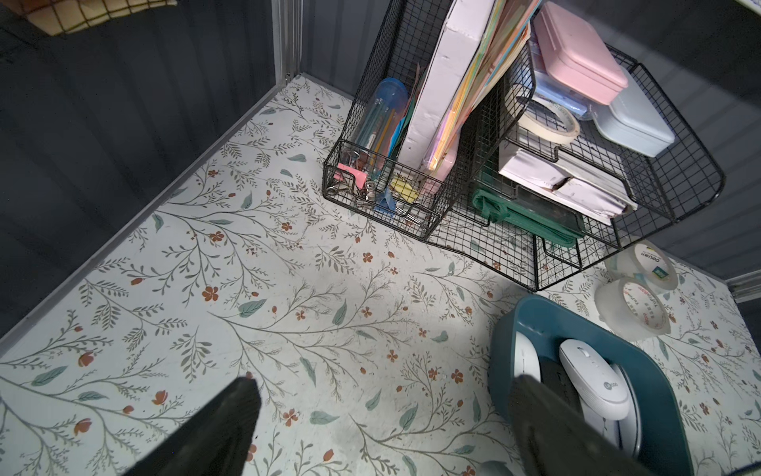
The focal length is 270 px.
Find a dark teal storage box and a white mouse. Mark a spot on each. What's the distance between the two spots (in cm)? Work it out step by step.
Dark teal storage box: pixel (537, 318), depth ≈ 40.4 cm
White mouse: pixel (601, 387), depth ≈ 34.5 cm
Offset in the image plane ≈ 8.3 cm
Depth offset = 40.4 − 34.5 = 5.9 cm
Straight-line distance = √(offset in the image plane² + depth offset²) = √(8.3² + 5.9²) = 10.2 cm
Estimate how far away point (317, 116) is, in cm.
53.6
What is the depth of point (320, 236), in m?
0.404
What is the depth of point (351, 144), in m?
0.410
